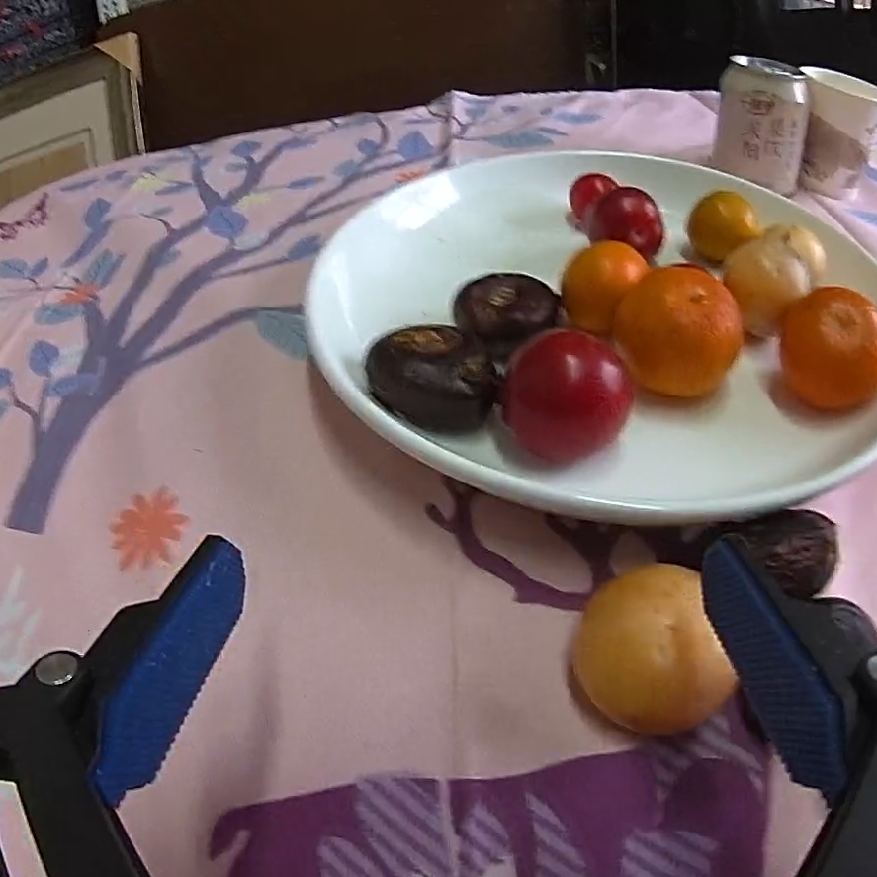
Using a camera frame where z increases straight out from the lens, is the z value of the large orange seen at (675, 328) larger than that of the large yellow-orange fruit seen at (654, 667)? yes
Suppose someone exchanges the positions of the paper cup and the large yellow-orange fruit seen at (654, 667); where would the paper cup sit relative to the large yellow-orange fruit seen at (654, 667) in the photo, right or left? left
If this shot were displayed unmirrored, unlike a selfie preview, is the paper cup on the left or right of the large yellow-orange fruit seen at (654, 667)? right
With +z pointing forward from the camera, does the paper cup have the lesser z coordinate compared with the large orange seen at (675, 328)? no
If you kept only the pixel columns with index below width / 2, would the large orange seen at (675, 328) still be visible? no
